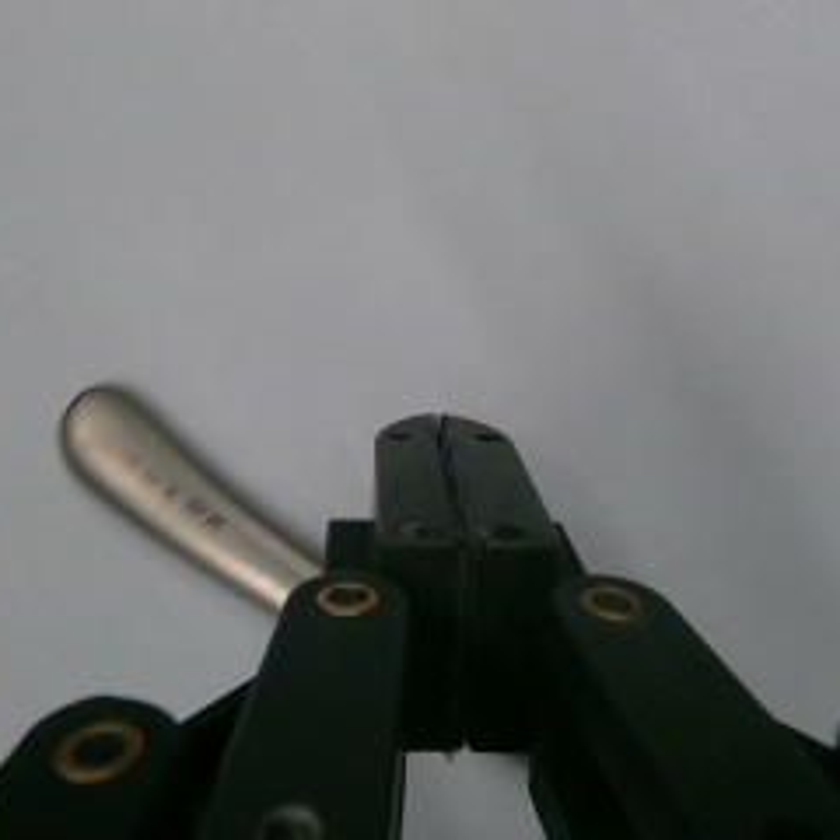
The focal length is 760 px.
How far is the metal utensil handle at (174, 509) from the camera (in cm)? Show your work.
Actual size ~ 1.3 cm
Opposite edges: (156, 530), (207, 473)
Size in pixels = sqrt((207 - 156)**2 + (530 - 473)**2) = 76 px
Distance from the camera = focal length * actual size / size in pixels = 760 * 1.3 / 76 = 13.0 cm
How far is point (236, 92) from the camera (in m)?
0.163
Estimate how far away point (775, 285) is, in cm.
13.8
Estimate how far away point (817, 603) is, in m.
0.122
